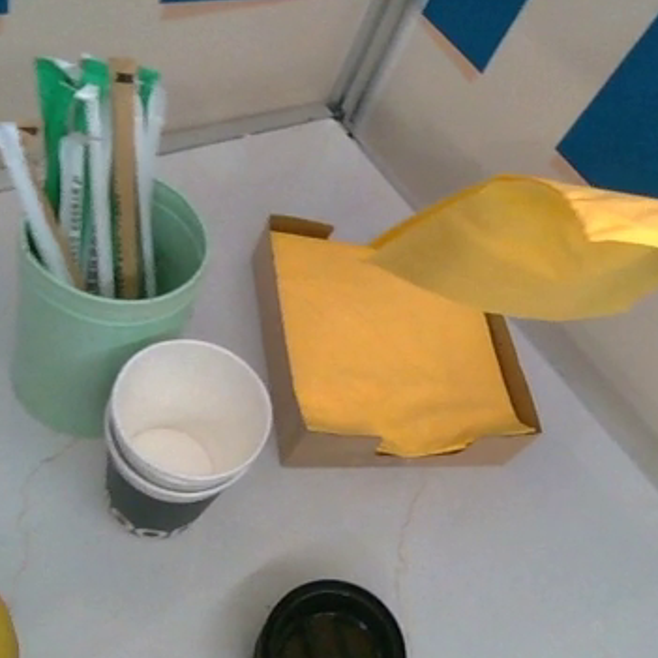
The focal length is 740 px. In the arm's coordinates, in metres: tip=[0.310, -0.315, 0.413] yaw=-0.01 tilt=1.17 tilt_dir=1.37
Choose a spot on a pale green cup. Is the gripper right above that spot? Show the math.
Pale green cup: pixel (77, 336)
Spot straight below the gripper: below the picture
Gap right in the picture ≈ -0.067 m
Gap up in the picture ≈ 0.235 m
Picture right, in the arm's axes = (cos(yaw), sin(yaw)) = (cos(-0.01), sin(-0.01)) = (1.000, -0.010)
Picture up, in the arm's axes = (-sin(yaw), cos(yaw)) = (0.010, 1.000)
Move = gap right · picture right + gap up · picture up = -0.067 · (1.000, -0.010) + 0.235 · (0.010, 1.000) = (-0.065, 0.236) m
Target = tip + move = (0.310, -0.315) + (-0.065, 0.236) = (0.245, -0.079) m
Length of the move = √((-0.065)² + 0.236²) = 0.245 m
Lined up (within 0.02 m)? 0.245 ≥ 0.02, so no
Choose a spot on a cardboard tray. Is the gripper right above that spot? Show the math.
Cardboard tray: pixel (302, 448)
Spot straight below the gripper: below the picture
Gap right in the picture ≈ 0.095 m
Gap up in the picture ≈ 0.249 m
Picture right, in the arm's axes = (cos(yaw), sin(yaw)) = (cos(-0.01), sin(-0.01)) = (1.000, -0.010)
Picture up, in the arm's axes = (-sin(yaw), cos(yaw)) = (0.010, 1.000)
Move = gap right · picture right + gap up · picture up = 0.095 · (1.000, -0.010) + 0.249 · (0.010, 1.000) = (0.097, 0.248) m
Target = tip + move = (0.310, -0.315) + (0.097, 0.248) = (0.407, -0.067) m
Length of the move = √(0.097² + 0.248²) = 0.266 m
Lined up (within 0.02 m)? 0.266 ≥ 0.02, so no
